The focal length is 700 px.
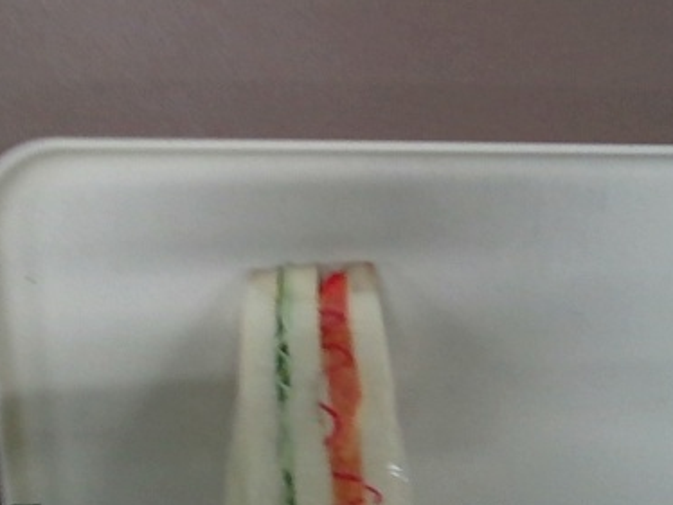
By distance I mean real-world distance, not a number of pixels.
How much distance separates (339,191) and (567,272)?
95 mm

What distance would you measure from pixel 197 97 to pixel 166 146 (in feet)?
0.067

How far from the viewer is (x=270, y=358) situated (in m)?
0.241

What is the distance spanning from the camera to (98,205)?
0.817 ft

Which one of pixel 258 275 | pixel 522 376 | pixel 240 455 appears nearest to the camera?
pixel 240 455

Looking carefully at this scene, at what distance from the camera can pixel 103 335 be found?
260 mm

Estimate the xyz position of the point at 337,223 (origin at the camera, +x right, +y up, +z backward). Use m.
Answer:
(0.000, 0.010, -0.261)

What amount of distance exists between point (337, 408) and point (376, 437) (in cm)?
1.6

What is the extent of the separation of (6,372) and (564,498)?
235mm

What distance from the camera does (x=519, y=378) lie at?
0.928 ft

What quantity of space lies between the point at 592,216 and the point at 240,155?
0.445ft

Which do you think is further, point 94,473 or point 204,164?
point 94,473

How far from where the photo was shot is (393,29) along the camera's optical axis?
24.9cm

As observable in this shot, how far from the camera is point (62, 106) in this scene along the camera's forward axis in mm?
243

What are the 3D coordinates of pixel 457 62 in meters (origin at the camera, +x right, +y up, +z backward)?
(0.043, 0.068, -0.254)

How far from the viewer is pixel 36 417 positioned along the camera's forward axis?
26.3 cm

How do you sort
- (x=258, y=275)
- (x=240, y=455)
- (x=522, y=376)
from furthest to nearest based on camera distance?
(x=522, y=376)
(x=258, y=275)
(x=240, y=455)

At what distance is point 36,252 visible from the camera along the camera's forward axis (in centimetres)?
25.0

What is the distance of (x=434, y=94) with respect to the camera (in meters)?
0.256

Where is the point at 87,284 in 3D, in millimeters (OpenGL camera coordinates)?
(-93, -12, -255)

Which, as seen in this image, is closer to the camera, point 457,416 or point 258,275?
point 258,275

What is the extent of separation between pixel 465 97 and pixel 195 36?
0.098 meters

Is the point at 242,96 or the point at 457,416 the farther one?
the point at 457,416
